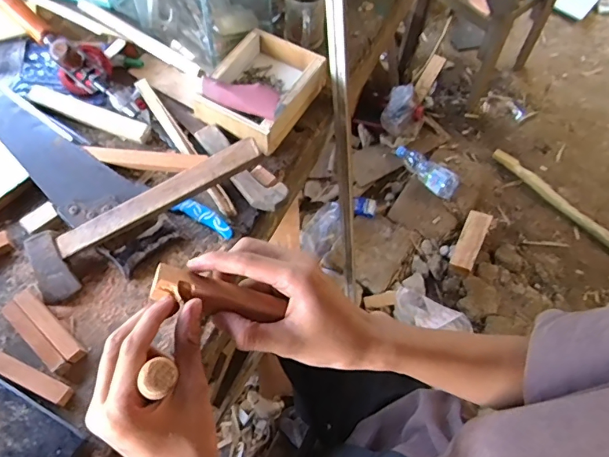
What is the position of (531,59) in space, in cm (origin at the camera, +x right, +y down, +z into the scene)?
(94.0, -70.0, 194.9)

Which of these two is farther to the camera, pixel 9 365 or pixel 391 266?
pixel 391 266

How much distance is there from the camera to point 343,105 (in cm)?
72.9

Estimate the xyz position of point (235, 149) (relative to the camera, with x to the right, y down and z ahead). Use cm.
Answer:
(-8.2, -9.4, 54.9)

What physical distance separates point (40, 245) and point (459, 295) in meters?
1.14

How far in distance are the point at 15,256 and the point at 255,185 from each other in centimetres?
31.5

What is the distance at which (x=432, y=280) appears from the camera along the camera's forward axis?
4.642 feet

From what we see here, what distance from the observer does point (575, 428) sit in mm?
283

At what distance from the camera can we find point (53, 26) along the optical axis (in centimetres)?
73.2

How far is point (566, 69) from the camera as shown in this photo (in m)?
1.99

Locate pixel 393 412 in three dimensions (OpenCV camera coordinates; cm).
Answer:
(12.2, 25.2, 63.8)

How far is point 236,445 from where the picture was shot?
46.02 inches

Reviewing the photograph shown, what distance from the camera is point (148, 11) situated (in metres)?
0.70

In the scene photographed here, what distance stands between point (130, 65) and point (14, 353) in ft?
1.50

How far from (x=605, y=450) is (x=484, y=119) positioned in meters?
1.70

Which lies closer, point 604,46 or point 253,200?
point 253,200

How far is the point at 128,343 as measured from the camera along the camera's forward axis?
29.9 cm

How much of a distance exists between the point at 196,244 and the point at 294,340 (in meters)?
0.29

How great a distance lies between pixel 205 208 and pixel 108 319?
18.0 centimetres

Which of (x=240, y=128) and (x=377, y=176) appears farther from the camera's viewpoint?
(x=377, y=176)

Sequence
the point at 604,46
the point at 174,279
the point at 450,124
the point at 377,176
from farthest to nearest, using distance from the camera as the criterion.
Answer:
the point at 604,46 > the point at 450,124 > the point at 377,176 > the point at 174,279

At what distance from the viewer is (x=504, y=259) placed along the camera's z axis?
1.46m

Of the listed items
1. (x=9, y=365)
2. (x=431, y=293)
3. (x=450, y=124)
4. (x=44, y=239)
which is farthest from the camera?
(x=450, y=124)
